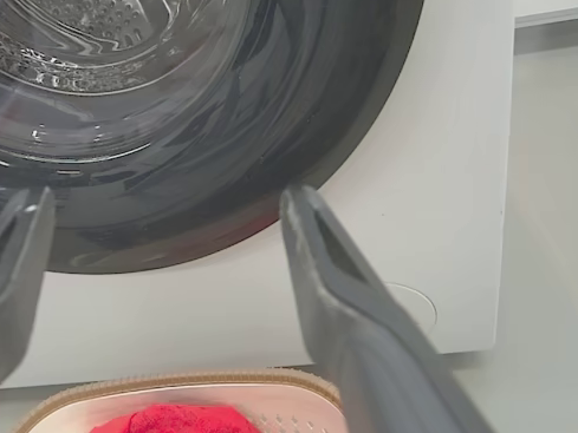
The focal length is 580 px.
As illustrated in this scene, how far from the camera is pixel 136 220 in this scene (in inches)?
18.32

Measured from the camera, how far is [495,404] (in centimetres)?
62.2

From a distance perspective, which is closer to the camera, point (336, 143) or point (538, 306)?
point (336, 143)

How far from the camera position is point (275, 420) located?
50.5cm

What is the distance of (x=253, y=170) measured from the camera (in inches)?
17.92

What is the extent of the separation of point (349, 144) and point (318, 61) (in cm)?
6.8

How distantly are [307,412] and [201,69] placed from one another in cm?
28.6

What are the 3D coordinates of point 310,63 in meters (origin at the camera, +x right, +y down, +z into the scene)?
(0.014, -0.109, 0.415)

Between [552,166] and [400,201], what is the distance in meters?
0.485

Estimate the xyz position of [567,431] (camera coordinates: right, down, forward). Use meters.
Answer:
(0.252, 0.197, 0.591)

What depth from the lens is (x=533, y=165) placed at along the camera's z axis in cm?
92.0

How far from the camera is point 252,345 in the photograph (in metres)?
0.608

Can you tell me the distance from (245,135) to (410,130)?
132 millimetres

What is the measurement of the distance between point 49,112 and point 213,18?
6.16 inches

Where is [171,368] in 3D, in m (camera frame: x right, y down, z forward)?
(-0.125, 0.162, 0.617)

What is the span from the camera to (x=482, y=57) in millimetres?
452

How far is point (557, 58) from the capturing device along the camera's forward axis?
3.855ft

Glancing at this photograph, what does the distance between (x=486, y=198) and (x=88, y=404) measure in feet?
1.253

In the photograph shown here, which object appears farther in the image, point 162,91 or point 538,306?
point 538,306

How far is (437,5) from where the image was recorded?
1.383 ft
